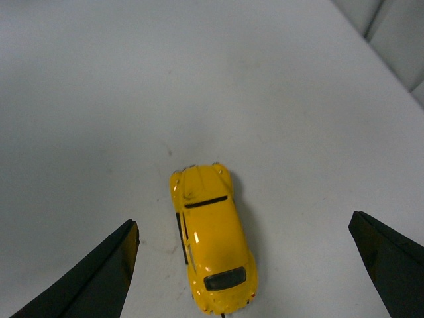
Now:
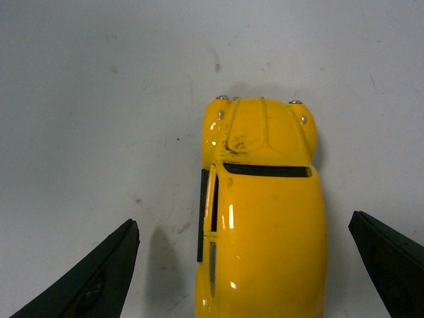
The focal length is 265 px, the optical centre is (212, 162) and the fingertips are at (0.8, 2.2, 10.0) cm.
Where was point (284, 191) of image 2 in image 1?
[214, 209]
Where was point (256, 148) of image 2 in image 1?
[199, 193]
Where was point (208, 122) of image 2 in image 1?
[172, 187]
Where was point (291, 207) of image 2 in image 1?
[220, 216]
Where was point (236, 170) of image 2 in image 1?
[191, 207]
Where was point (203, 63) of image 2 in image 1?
[161, 153]
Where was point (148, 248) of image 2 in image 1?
[156, 268]
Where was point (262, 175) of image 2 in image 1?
[203, 205]
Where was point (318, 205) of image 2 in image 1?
[234, 212]
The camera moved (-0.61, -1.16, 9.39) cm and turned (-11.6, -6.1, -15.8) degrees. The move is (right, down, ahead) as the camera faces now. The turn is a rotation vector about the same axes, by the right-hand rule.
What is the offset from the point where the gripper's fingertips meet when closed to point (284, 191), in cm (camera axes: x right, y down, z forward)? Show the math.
Match in image 1: (214, 209)
Lens distortion: small
Corrected for the turn = (214, 209) rotated by (11.6, 6.1, 15.8) degrees = (236, 158)
Parallax in x = 236 - 284 = -48 px
Pixels from centre = 236 - 212 = 24 px
Depth = (focal length * move right - pixels from centre * move ahead) / parallax = (265 * (-0.61) - 24 * 9.39) / (-48) = (-161.65 - 225.36) / (-48) = -387.01 / (-48) = 8.1 cm
Right of the camera = (x - centre x) * depth / focal length = (284 - 212) * 8.1 / 265 = 2.2 cm
Down from the camera = (y - centre y) * depth / focal length = (191 - 162) * 8.1 / 265 = 0.9 cm
Offset = (right, down, depth) - fingertips = (2.2, 0.9, 8.1) - (0.8, 2.2, 10.0) = (1.4, -1.3, -1.9) cm
If I closed now, would that point be between the fingertips? no
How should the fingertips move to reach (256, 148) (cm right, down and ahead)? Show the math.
Match in image 1: (199, 193)
Lens distortion: small
Corrected for the turn = (199, 193) rotated by (11.6, 6.1, 15.8) degrees = (226, 139)
Parallax in x = 226 - 256 = -30 px
Pixels from centre = 226 - 212 = 14 px
Depth = (focal length * move right - pixels from centre * move ahead) / parallax = (265 * (-0.61) - 14 * 9.39) / (-30) = (-161.65 - 131.46) / (-30) = -293.11 / (-30) = 9.8 cm
Right of the camera = (x - centre x) * depth / focal length = (256 - 212) * 9.8 / 265 = 1.6 cm
Down from the camera = (y - centre y) * depth / focal length = (148 - 162) * 9.8 / 265 = -0.5 cm
Offset = (right, down, depth) - fingertips = (1.6, -0.5, 9.8) - (0.8, 2.2, 10.0) = (0.8, -2.7, -0.2) cm
If I closed now, would that point be between the fingertips? no
